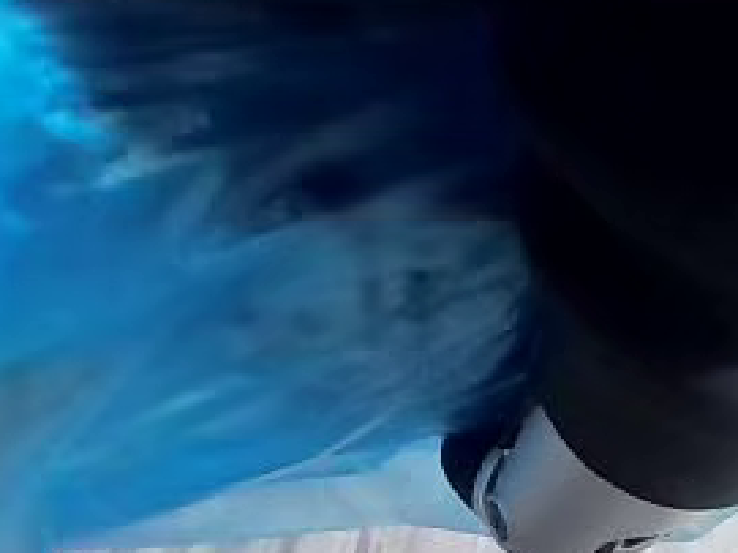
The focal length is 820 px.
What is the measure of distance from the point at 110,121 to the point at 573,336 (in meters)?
0.060

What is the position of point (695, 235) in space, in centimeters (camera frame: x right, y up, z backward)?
(2.9, 0.4, -7.1)

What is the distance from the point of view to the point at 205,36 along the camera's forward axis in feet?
0.321

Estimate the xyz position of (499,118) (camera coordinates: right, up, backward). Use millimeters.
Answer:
(16, 19, -102)

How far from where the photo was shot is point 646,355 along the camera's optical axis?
8.5 cm

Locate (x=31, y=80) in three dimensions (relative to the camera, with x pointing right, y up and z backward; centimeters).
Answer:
(-3.8, 2.2, -10.9)

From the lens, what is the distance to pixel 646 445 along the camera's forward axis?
9.4 centimetres

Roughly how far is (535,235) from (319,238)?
3.9 centimetres

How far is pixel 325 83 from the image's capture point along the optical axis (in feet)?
0.326

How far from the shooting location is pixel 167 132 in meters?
0.106

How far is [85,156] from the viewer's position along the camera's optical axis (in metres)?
0.111

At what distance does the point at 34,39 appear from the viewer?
0.106m

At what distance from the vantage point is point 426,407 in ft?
0.446

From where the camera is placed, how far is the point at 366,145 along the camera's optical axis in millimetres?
109
